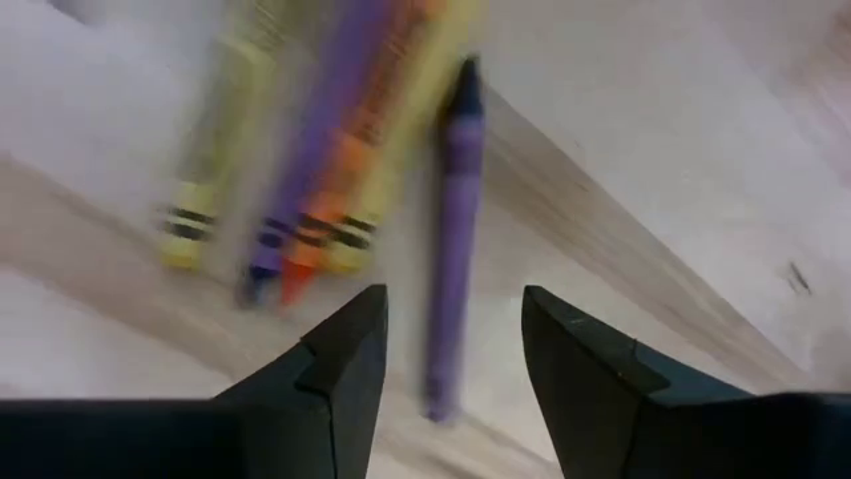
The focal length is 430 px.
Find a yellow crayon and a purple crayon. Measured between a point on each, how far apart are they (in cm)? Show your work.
Yellow crayon: pixel (249, 45), depth: about 8.8 cm
Purple crayon: pixel (462, 139), depth: about 9.8 cm
Difference in the image plane: about 4.8 cm
Depth difference = 9.8 - 8.8 = 1.0 cm
Total distance = sqrt(difference in the image plane^2 + depth difference^2) = sqrt(4.8^2 + 1.0^2) = 4.9 cm
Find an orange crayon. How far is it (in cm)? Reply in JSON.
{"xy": [359, 139], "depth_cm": 9.2}
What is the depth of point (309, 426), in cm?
4.9
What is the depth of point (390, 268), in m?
0.11
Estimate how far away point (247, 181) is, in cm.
9.8
